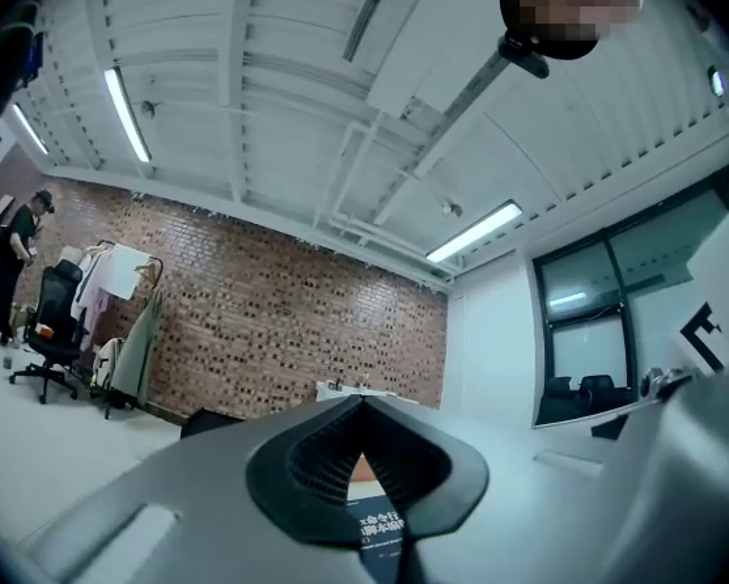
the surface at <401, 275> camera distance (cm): 289.7
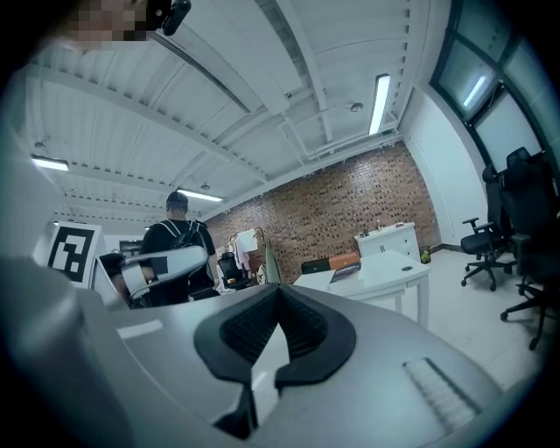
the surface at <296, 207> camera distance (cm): 301.0
